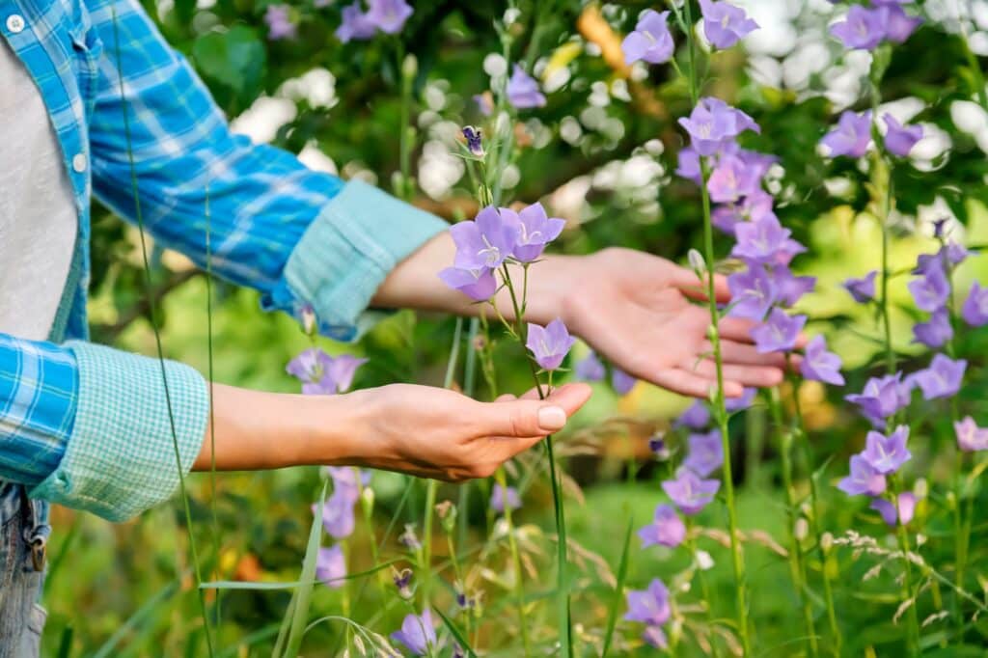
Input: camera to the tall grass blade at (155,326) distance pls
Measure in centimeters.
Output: Its depth is about 123.5 centimeters.
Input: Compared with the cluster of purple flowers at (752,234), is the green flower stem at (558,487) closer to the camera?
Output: yep
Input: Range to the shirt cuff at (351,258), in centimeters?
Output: It's roughly 157.8 centimeters from the lens.
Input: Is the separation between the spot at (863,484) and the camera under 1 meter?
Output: nope
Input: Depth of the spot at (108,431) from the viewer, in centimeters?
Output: Approximately 123.9 centimeters.
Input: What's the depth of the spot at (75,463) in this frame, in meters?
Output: Estimated at 1.231 meters.
